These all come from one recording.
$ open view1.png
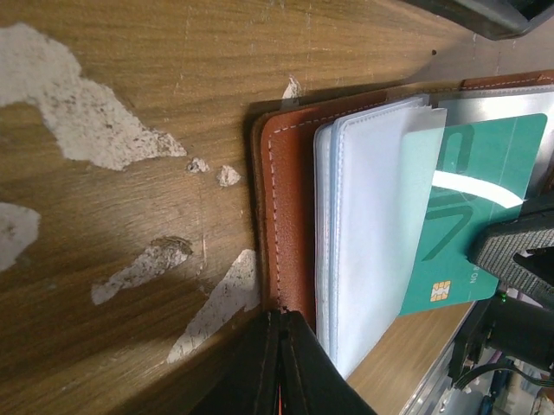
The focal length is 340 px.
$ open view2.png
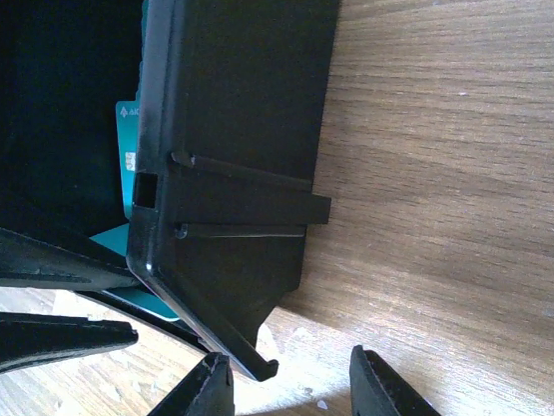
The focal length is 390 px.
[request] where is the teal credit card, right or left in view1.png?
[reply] right
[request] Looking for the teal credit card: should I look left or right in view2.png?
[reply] left
